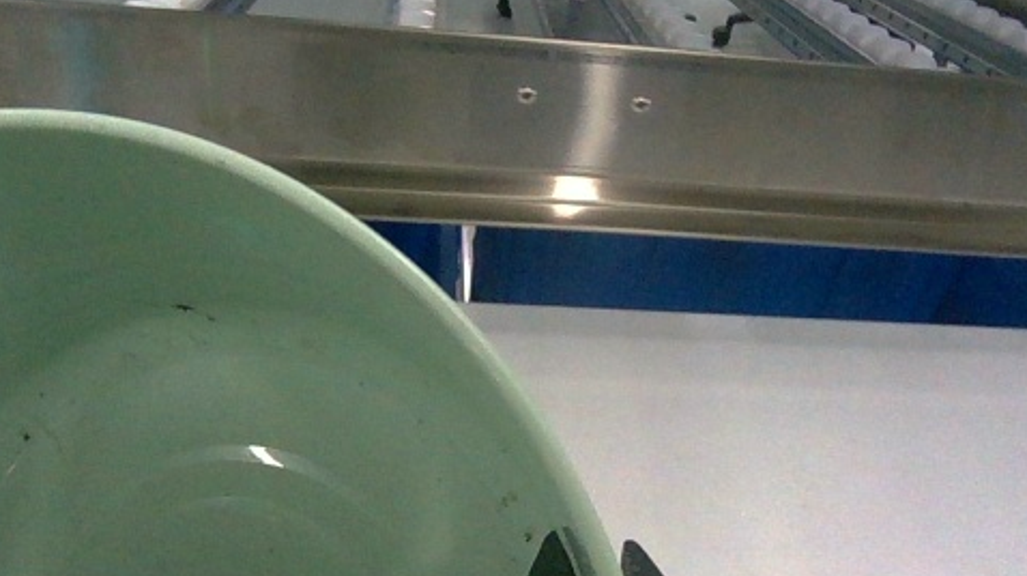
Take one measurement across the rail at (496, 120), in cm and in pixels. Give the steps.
Actual size ≈ 9.8 cm
Edges: (488, 224), (503, 40)
Size in pixels = √((503 - 488)² + (224 - 40)²) = 185 px
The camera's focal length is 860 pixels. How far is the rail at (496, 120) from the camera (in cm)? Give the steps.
Distance = focal length × actual size / size in pixels = 860 × 9.8 / 185 = 45.6 cm
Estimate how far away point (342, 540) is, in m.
0.112
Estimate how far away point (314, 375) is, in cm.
10.7
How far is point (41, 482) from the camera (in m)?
0.117
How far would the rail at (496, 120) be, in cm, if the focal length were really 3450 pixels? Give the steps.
Distance = focal length × actual size / size in pixels = 3450 × 9.8 / 185 = 182.8 cm
